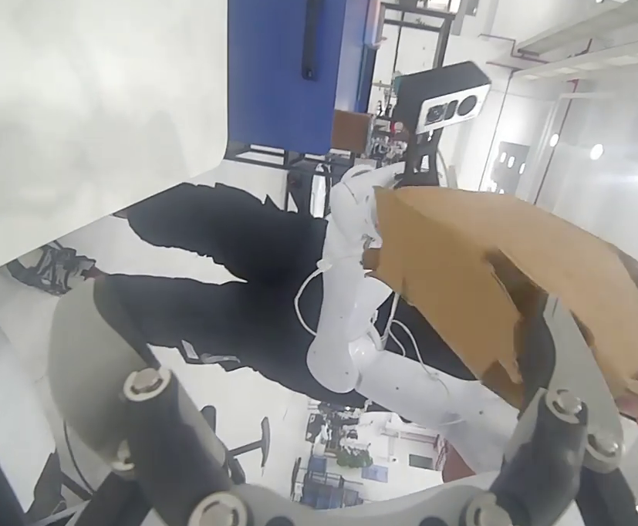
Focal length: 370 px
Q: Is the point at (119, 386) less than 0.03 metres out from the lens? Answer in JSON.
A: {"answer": false}
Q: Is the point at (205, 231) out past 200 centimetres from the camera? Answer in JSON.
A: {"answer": false}
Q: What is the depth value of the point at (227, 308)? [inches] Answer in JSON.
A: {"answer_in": 36.1}
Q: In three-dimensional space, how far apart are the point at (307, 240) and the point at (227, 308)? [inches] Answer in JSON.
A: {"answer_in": 10.0}
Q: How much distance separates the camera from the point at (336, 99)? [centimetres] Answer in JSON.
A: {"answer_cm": 72.8}
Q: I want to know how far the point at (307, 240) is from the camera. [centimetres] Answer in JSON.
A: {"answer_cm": 93.7}
